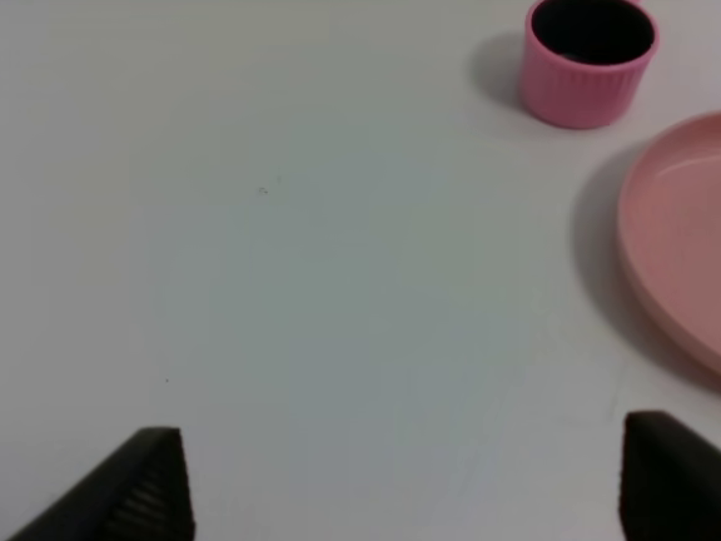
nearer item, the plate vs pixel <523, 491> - pixel <523, 491>
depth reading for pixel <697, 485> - 9.2 cm
